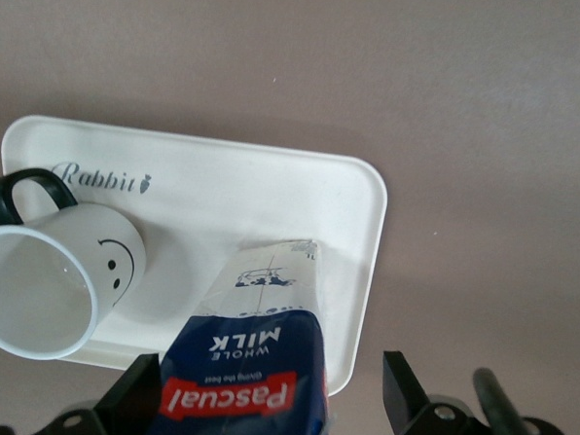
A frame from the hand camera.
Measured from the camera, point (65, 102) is 29.7cm away.
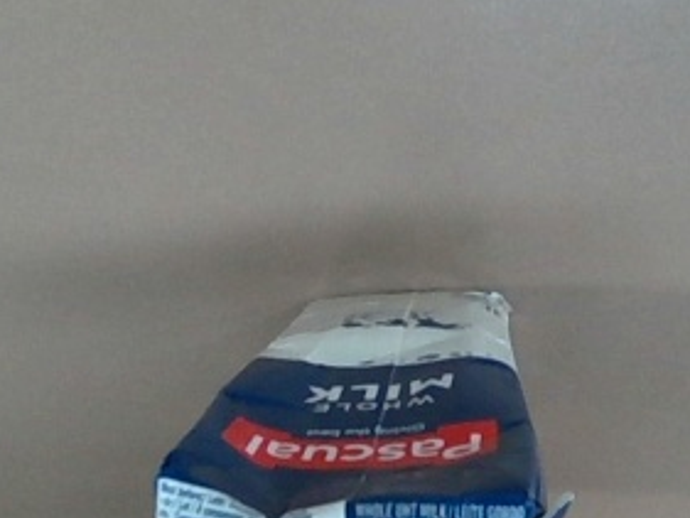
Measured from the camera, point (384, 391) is 22.4cm away.
